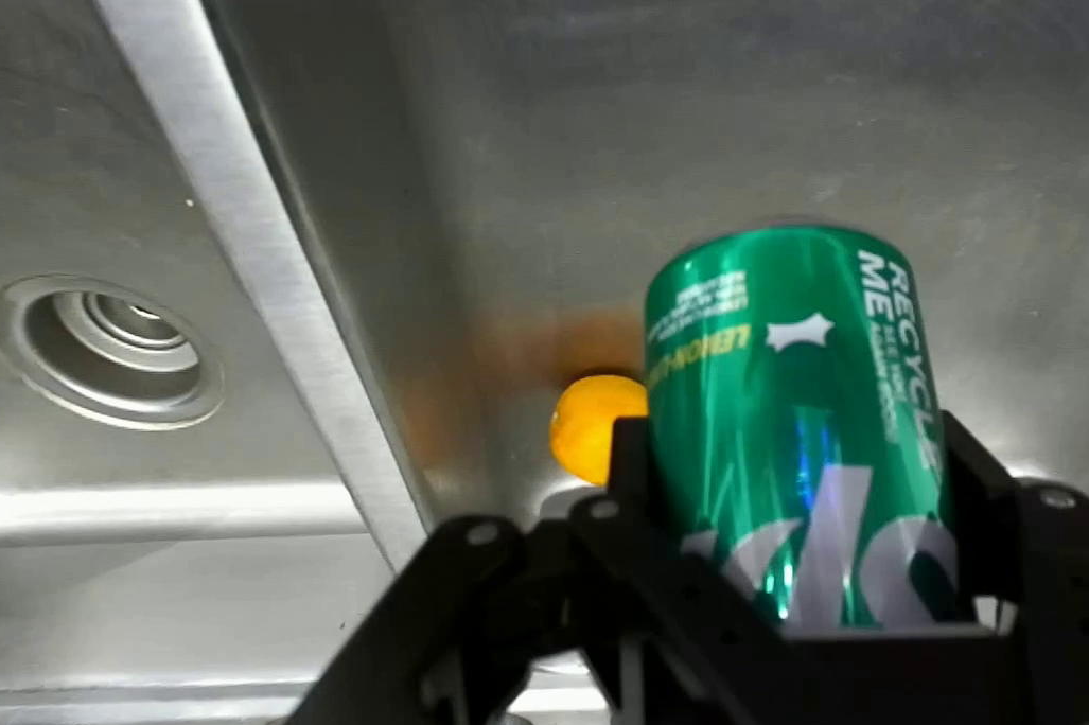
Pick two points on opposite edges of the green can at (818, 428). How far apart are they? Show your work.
Physical size ≈ 5.2 cm
Endpoints: (654, 449), (939, 414)
Size in pixels = sqrt((939 - 654)^2 + (449 - 414)^2) = 287 px
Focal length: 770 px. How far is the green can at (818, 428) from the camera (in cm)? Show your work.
Distance = focal length * physical size / size in pixels = 770 * 5.2 / 287 = 14.0 cm
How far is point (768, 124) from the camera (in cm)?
32.4
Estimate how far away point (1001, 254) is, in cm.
37.5
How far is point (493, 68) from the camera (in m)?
0.301
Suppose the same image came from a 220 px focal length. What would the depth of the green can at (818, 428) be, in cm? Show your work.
Distance = focal length * physical size / size in pixels = 220 * 5.2 / 287 = 4.0 cm
